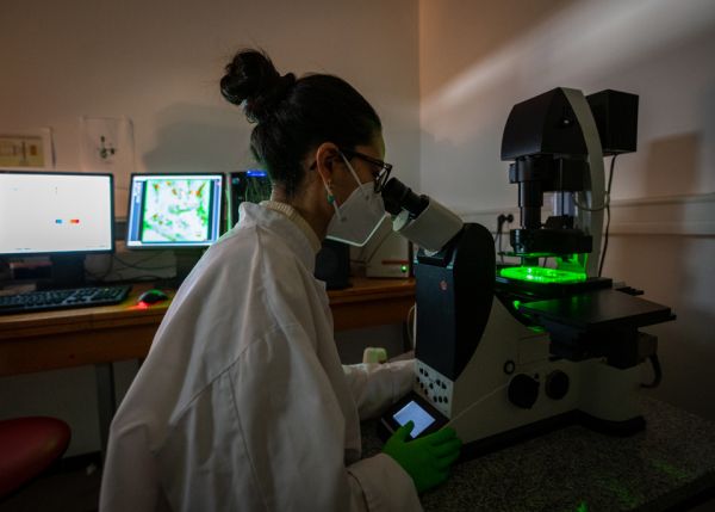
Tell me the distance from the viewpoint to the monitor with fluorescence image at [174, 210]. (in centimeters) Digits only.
169.2

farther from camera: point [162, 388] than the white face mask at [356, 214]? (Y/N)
N

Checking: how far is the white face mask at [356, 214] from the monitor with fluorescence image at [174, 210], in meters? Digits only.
1.084

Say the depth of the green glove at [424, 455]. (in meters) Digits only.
0.706

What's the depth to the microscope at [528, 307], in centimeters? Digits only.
75.9

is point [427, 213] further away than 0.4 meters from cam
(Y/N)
Y

